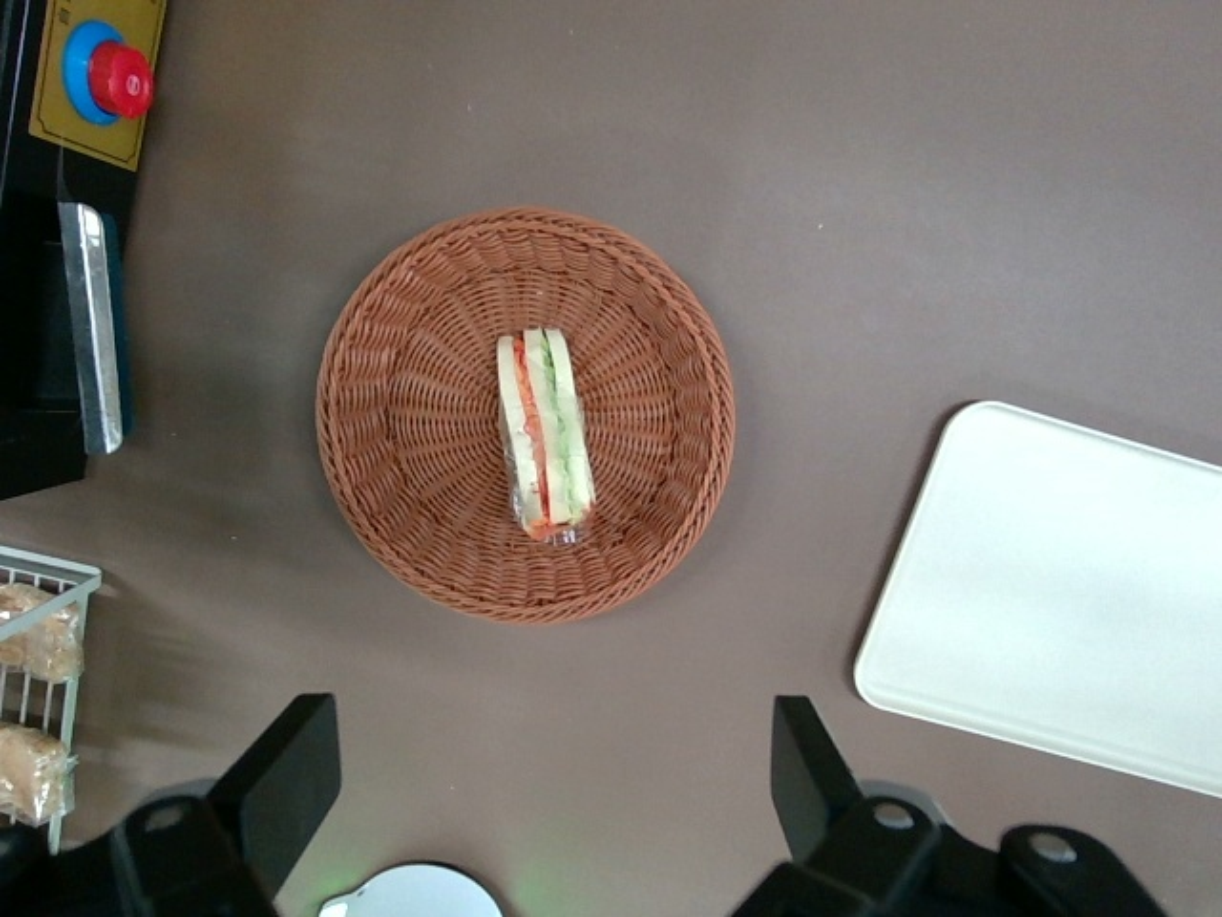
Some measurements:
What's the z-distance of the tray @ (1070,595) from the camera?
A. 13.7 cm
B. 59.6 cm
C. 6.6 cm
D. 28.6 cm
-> B.
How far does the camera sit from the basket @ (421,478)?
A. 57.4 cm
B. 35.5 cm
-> A.
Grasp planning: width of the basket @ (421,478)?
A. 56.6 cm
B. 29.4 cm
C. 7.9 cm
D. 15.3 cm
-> B.
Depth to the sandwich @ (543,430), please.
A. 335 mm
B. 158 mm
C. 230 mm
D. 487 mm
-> D.
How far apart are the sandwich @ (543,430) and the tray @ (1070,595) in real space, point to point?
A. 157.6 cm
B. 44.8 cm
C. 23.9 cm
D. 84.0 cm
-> B.
